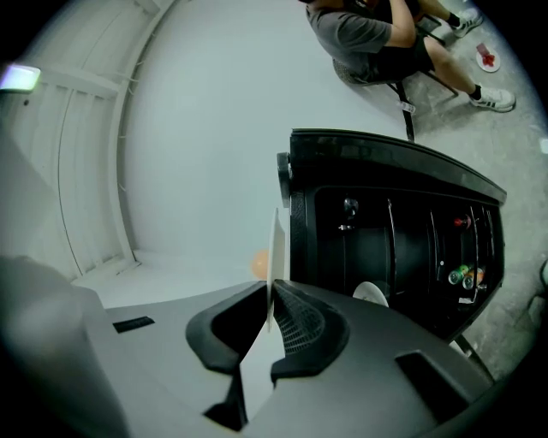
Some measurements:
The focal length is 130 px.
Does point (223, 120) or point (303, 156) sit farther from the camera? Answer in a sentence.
In terms of distance to the camera, between point (223, 120) and point (303, 156) the larger belongs to point (223, 120).
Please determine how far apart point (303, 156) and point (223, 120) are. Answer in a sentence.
Point (303, 156) and point (223, 120) are 879 millimetres apart.
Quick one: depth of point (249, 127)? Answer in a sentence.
The image puts point (249, 127) at a depth of 697 millimetres.
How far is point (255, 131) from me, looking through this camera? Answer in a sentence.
Relative to the camera, point (255, 131) sits at a depth of 699 millimetres.
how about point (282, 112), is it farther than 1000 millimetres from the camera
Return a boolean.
False
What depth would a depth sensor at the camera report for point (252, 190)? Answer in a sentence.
Judging by eye, point (252, 190) is 785 millimetres from the camera.
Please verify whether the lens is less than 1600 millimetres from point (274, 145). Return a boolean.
True
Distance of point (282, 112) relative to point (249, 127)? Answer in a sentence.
The Euclidean distance from point (249, 127) to point (282, 112) measures 220 millimetres.
